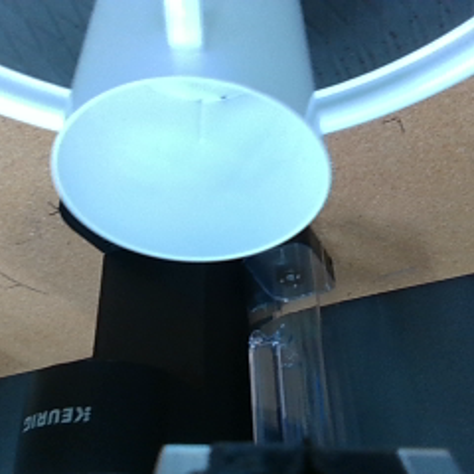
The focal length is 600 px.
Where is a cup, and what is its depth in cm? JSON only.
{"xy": [190, 157], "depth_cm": 21.0}
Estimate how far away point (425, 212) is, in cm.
62.2
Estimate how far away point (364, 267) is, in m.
0.718
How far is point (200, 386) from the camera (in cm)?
49.8
